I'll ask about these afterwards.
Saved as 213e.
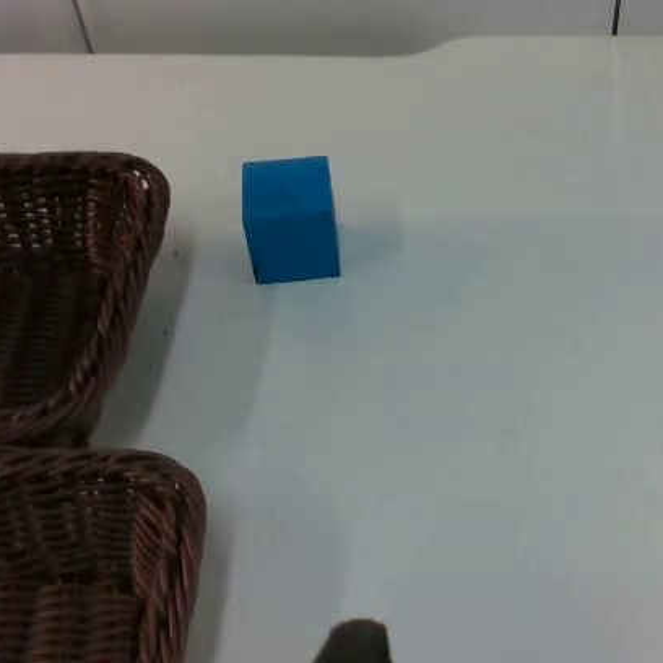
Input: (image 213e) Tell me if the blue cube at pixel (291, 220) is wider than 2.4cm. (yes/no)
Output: Yes.
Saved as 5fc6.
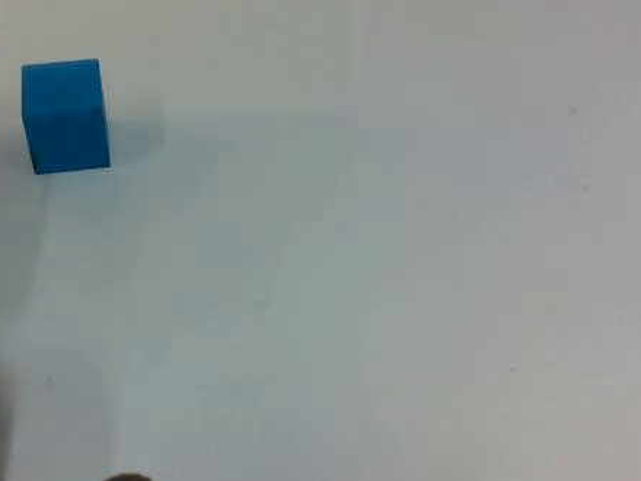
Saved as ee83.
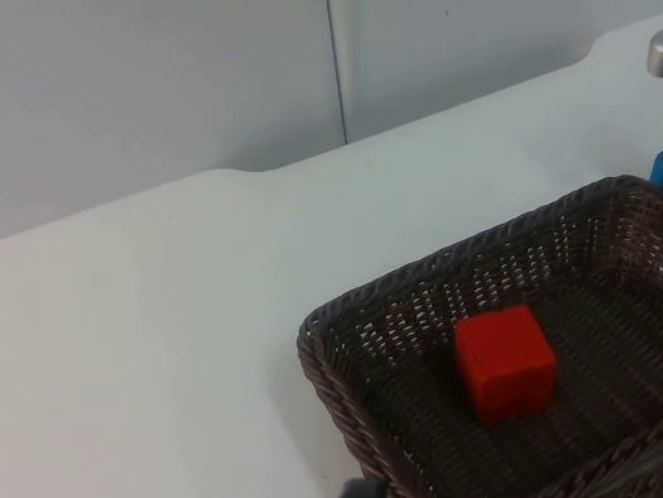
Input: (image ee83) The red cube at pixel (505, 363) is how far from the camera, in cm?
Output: 46.9
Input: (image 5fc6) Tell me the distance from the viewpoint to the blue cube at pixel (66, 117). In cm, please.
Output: 54.0
